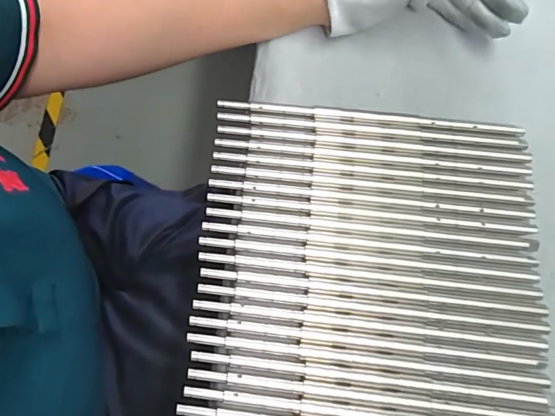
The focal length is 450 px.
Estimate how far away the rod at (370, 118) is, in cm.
31.6
